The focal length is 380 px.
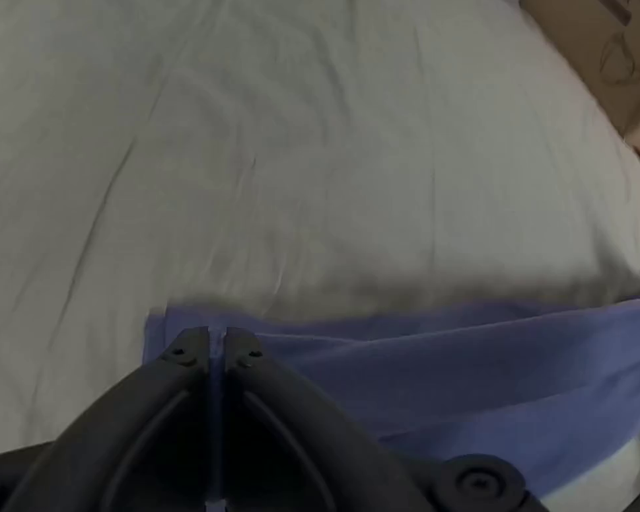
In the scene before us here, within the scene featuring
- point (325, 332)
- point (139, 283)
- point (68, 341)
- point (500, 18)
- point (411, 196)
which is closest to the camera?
point (68, 341)

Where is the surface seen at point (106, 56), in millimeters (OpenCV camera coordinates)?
(-195, -184, 273)

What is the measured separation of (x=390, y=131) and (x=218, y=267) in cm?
22.1

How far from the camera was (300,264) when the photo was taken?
25.7 centimetres

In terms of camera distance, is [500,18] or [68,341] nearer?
[68,341]

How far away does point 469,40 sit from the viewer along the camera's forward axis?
557 millimetres

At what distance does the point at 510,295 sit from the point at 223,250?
0.824 ft

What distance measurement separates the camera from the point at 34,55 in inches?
9.59

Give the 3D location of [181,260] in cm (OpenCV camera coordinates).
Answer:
(-8.6, 0.5, 22.6)

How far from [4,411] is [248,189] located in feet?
0.719

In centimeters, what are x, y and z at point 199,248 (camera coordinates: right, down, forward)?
(-7.7, -0.3, 23.4)

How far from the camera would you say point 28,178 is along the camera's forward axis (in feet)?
0.668

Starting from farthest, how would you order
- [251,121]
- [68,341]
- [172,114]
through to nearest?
1. [251,121]
2. [172,114]
3. [68,341]

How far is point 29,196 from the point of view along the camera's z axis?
200 mm

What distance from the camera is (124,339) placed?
0.194 metres

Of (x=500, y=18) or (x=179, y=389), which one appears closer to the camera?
(x=179, y=389)

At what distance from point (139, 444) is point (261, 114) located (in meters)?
0.291

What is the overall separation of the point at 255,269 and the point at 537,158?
1.345ft

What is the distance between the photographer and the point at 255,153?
11.15 inches

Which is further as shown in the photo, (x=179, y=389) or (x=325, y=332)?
(x=325, y=332)

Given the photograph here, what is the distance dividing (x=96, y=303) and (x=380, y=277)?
192 millimetres

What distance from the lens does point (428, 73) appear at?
0.440 meters

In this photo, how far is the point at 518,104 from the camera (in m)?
0.501
